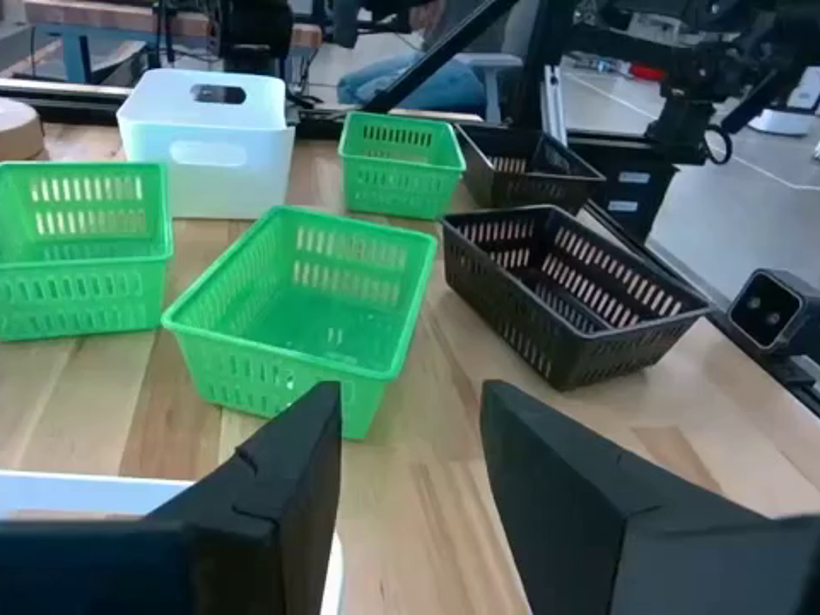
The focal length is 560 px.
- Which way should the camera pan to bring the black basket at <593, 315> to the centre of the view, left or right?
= right
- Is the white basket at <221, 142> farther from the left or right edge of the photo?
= right
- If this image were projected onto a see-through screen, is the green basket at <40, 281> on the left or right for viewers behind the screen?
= right
